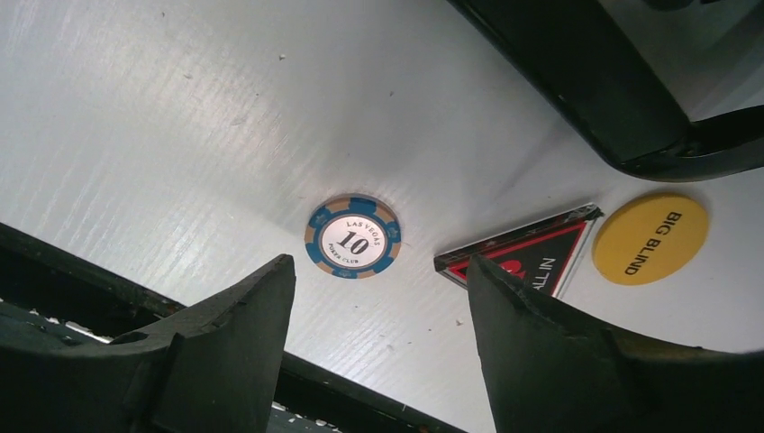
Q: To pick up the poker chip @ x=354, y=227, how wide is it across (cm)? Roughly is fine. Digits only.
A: 4
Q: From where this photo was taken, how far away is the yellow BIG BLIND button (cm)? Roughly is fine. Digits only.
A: 17
